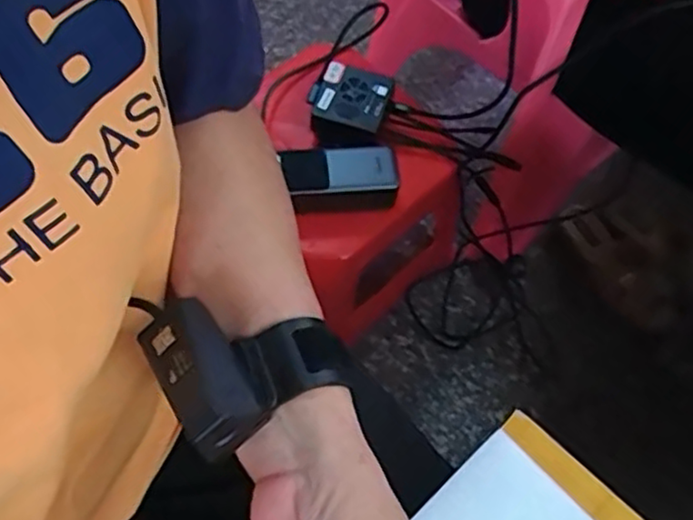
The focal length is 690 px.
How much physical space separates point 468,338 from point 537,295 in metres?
0.171

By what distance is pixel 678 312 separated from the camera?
3.672 feet

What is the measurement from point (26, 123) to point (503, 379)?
36.25 inches

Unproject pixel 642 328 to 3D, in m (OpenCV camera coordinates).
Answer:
(0.488, 0.113, 1.133)

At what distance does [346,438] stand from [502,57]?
71.6 cm

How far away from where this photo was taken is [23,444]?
11.91 inches

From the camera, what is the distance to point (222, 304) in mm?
352

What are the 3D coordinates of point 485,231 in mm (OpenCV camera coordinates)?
(219, -45, 1084)

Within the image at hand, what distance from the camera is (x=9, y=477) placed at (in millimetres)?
308

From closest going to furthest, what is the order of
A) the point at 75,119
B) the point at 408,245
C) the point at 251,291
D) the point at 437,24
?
the point at 75,119 → the point at 251,291 → the point at 437,24 → the point at 408,245

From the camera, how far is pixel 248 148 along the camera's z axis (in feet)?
1.250

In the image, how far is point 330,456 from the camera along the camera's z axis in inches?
12.08

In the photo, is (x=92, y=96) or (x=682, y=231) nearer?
(x=92, y=96)

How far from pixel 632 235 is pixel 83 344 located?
1.102 metres

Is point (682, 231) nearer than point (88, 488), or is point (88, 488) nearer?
point (88, 488)

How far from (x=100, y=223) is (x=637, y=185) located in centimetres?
107.7

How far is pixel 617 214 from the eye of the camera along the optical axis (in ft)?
4.025

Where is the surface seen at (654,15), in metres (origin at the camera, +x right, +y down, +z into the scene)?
(0.348, -0.277, 0.777)

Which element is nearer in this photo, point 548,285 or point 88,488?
point 88,488

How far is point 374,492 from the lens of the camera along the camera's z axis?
0.306 metres

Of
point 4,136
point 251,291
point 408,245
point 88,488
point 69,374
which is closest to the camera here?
point 4,136

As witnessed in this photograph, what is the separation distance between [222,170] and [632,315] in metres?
0.963

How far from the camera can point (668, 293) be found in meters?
1.133
